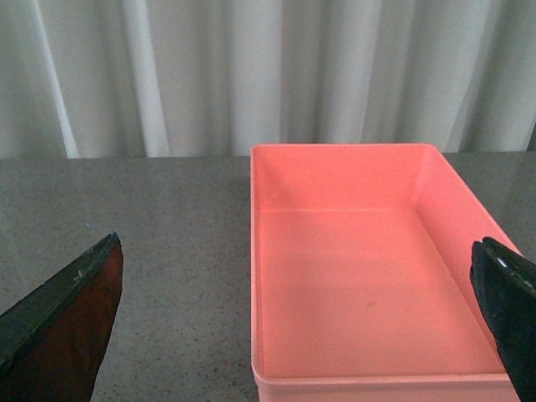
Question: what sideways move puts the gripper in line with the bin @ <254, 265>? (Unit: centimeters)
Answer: left by 0.8 centimetres

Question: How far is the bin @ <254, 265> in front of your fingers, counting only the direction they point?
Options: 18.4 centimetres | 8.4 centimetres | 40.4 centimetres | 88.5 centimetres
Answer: 18.4 centimetres

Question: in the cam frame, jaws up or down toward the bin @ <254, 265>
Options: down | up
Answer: down

